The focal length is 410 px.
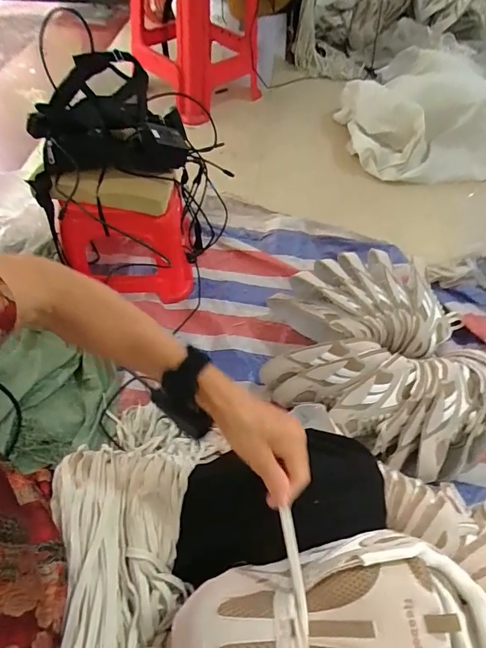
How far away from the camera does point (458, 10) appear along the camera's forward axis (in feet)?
5.286

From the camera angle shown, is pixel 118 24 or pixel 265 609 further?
pixel 118 24

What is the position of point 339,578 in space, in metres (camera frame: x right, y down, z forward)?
(0.077, 0.203, 0.326)

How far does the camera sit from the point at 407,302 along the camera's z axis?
34.36 inches

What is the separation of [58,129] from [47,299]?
668 mm

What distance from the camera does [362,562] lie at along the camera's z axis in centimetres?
32.5

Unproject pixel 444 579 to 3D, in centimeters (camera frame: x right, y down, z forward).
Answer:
(17.2, 21.8, 34.7)

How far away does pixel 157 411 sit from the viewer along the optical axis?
80.5 cm

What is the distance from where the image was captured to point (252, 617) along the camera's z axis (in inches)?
12.67

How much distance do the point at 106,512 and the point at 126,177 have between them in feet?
2.081

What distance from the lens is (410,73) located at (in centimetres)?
143.2

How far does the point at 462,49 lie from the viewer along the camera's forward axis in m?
1.533

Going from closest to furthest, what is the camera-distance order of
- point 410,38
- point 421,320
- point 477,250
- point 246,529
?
point 246,529 < point 421,320 < point 477,250 < point 410,38

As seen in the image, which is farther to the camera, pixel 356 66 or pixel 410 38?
pixel 356 66

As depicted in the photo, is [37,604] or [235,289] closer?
[37,604]

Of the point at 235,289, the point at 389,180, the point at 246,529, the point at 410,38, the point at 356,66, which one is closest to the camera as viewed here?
the point at 246,529

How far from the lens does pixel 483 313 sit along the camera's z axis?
101.9 cm

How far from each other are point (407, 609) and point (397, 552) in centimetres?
3.7

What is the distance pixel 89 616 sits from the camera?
13.65 inches

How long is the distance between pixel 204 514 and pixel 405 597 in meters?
0.356

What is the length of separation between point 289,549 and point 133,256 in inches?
29.43

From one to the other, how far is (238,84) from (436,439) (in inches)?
56.67

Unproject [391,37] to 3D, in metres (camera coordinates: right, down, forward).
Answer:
(0.637, -1.229, 1.754)
